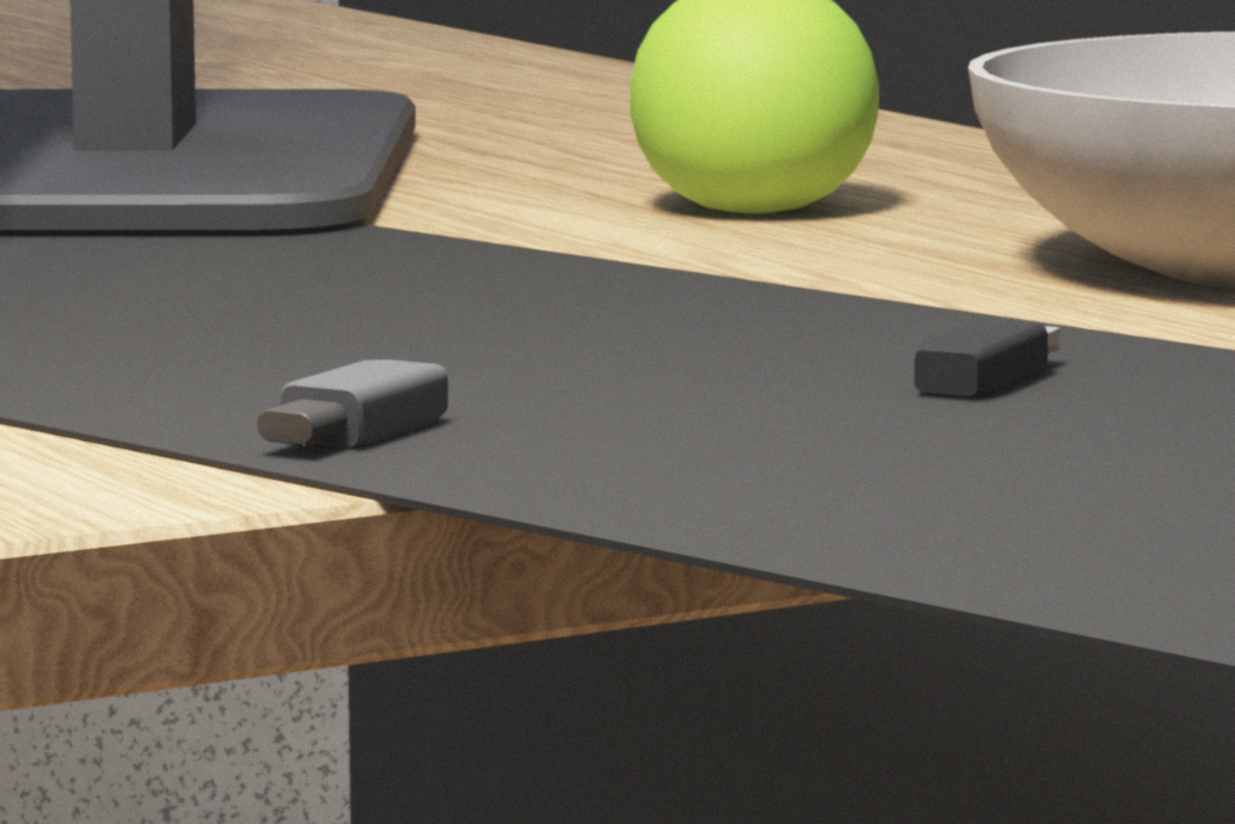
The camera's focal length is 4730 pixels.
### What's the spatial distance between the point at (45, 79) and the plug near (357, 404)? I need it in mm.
about 622 mm

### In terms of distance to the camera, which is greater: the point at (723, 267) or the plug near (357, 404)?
the point at (723, 267)

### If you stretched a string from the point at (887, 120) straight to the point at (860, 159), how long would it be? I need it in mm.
about 191 mm

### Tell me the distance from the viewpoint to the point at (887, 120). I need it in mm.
about 1345 mm

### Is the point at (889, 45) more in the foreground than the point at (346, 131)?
no

